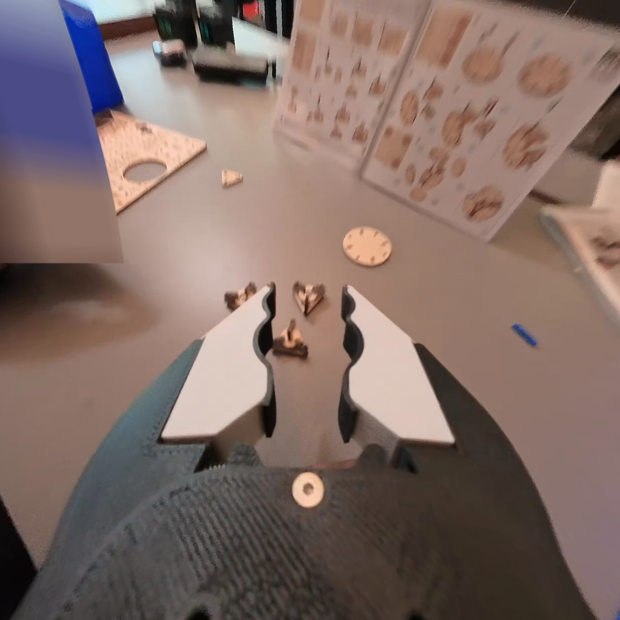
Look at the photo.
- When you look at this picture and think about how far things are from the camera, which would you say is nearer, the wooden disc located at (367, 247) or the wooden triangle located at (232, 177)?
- the wooden disc
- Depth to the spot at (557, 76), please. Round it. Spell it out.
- twenty-three centimetres
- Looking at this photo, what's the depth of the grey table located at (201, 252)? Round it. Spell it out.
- twenty-eight centimetres
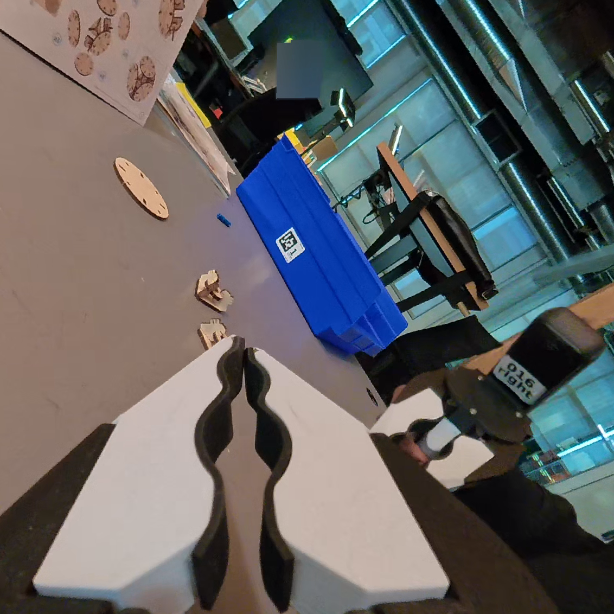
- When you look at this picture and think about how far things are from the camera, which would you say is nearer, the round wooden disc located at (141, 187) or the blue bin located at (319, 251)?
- the round wooden disc
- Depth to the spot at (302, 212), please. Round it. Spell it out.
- sixty-three centimetres
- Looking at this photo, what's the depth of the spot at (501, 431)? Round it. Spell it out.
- thirty-four centimetres
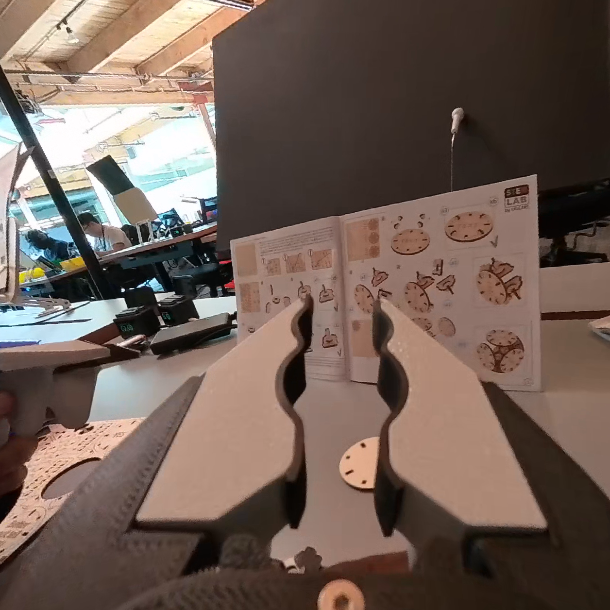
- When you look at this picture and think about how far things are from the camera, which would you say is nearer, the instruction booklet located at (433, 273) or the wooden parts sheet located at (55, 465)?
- the instruction booklet
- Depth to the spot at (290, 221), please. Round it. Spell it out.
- forty-seven centimetres
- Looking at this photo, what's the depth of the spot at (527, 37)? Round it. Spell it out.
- thirty-one centimetres
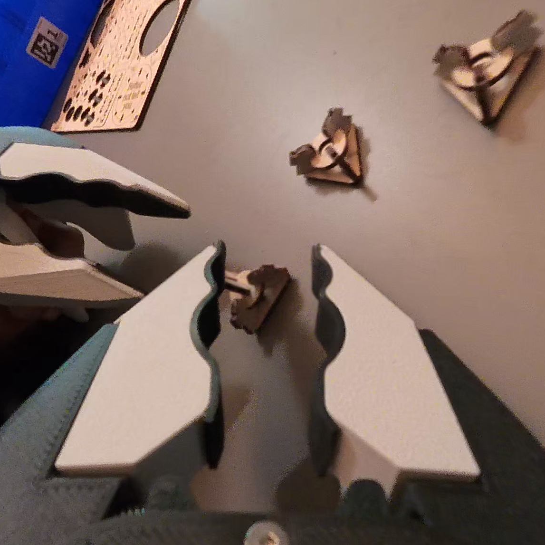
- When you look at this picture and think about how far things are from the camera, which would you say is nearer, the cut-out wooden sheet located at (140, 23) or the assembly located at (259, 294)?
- the assembly
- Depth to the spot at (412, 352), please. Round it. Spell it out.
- nine centimetres
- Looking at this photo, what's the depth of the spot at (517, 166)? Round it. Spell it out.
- twelve centimetres
